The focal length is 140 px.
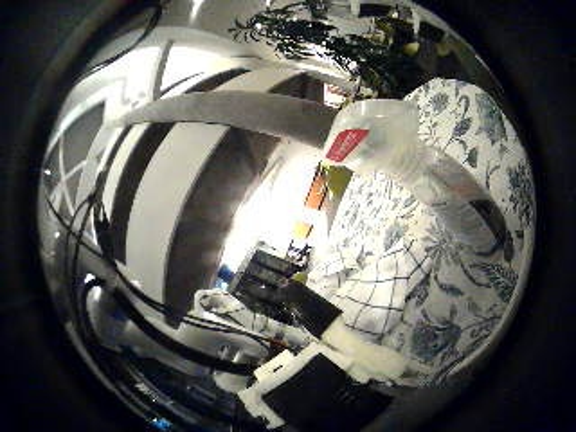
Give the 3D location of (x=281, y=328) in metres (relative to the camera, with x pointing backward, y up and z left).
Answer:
(-0.570, -0.592, 0.022)

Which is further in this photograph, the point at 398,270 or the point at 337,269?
the point at 337,269

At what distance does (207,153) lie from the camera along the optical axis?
160.2 cm

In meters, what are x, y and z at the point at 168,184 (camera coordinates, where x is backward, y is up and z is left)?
(-1.513, 0.403, 1.646)

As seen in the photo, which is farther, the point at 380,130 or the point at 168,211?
the point at 168,211

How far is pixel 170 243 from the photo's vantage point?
1.454m

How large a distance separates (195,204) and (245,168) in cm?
128.5

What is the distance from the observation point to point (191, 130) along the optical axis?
5.487ft

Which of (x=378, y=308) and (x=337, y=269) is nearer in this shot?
(x=378, y=308)

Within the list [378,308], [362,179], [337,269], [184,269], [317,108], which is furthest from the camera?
[184,269]

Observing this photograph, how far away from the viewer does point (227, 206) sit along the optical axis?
2.582 m

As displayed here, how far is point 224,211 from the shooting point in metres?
2.525

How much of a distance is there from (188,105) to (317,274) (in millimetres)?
2813

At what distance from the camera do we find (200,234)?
2.062 metres

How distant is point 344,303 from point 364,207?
0.366 metres

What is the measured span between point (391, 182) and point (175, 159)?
2399 millimetres

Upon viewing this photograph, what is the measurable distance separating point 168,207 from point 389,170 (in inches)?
85.08

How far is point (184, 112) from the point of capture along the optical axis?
5.172ft

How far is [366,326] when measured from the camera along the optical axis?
176 mm

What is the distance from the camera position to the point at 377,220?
36.9 centimetres

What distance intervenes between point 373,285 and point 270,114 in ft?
6.263

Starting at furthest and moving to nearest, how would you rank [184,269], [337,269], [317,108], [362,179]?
[184,269] → [317,108] → [362,179] → [337,269]

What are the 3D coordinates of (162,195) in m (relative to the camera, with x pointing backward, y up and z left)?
(-1.490, 0.252, 1.723)
